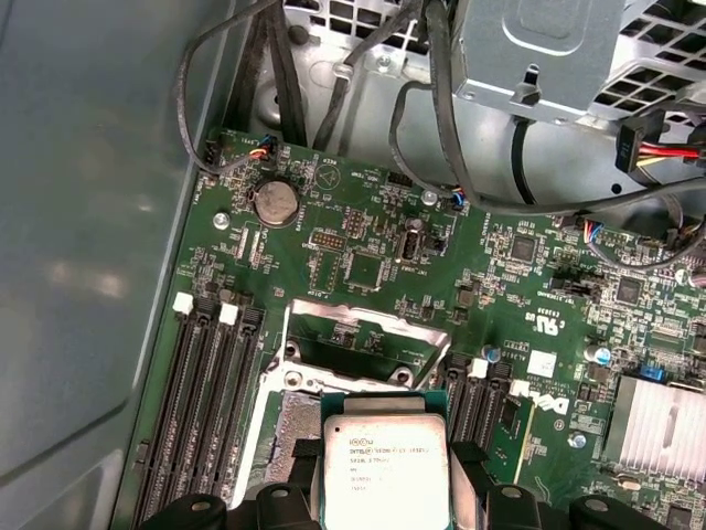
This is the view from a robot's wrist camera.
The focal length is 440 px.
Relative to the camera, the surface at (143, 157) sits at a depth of 15.7 cm.
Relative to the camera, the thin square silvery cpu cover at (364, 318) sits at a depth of 21.1 cm.
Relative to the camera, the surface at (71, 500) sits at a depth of 17.4 cm.
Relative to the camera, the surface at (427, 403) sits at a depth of 15.3 cm.
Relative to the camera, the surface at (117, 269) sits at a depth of 16.0 cm.
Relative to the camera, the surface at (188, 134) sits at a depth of 17.5 cm.
